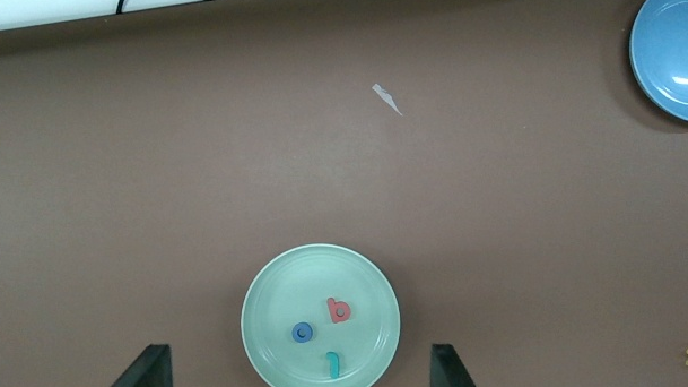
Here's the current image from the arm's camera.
How far must the end effector move forward until its tips are level with the plate seen at 320,312? No need to be exact.
Answer: about 38 cm
